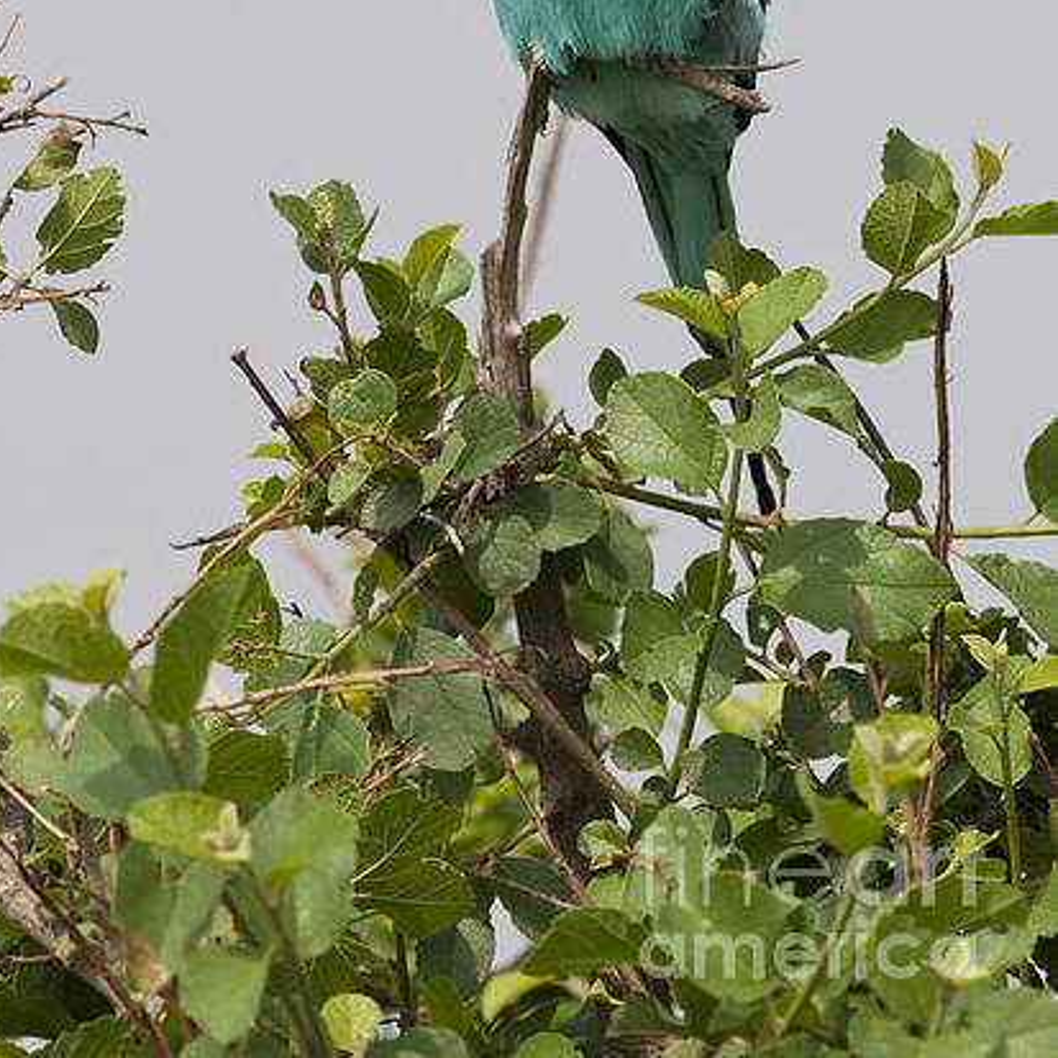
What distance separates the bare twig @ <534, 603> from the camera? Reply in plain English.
Roughly 825 mm from the viewpoint.

